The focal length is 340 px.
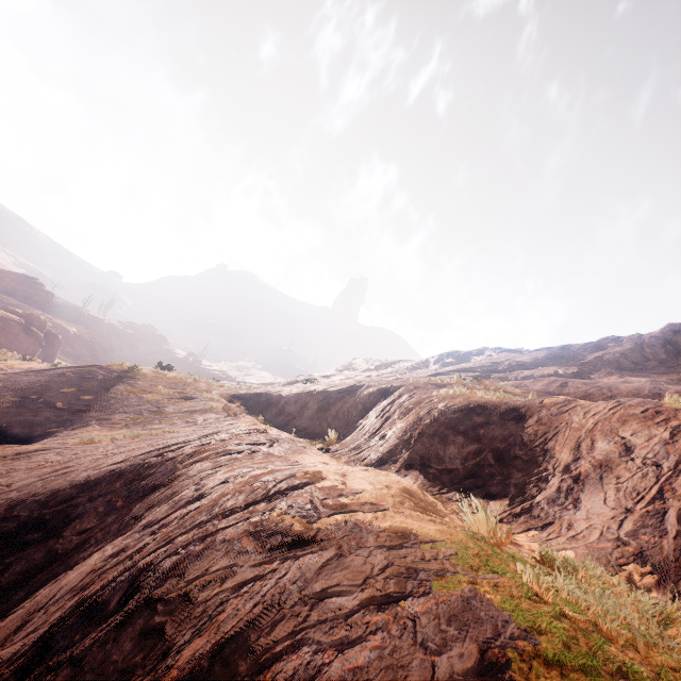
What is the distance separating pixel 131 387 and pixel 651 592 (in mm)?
18163

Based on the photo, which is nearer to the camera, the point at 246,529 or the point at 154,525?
the point at 246,529

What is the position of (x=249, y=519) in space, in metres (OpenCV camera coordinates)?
(-0.78, 1.55, 2.94)

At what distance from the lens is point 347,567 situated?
233cm

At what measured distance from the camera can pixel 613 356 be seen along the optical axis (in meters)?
23.1

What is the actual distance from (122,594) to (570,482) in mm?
6094

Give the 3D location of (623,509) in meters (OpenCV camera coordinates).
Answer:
(3.76, 2.25, 4.54)

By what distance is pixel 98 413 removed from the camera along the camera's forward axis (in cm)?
1331

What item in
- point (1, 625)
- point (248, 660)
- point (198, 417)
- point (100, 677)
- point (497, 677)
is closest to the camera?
point (497, 677)

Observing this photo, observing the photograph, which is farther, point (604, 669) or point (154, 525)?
point (154, 525)

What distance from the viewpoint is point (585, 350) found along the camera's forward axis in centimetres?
2827

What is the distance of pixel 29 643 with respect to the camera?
2.65 meters

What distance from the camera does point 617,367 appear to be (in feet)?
71.4

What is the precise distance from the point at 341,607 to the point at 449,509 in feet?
14.3

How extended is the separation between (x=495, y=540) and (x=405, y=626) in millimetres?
1251

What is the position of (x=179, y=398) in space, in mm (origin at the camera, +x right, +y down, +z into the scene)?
(-7753, 2789, 16375)

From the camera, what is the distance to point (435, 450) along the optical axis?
7754 mm

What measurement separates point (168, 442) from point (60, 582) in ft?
12.5

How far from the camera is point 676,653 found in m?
1.95

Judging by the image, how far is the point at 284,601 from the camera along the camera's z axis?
83.5 inches

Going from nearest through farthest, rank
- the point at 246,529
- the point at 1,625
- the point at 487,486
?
the point at 246,529
the point at 1,625
the point at 487,486

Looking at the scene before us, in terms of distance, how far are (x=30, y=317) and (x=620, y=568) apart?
168 ft

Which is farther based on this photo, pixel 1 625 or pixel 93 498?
pixel 93 498
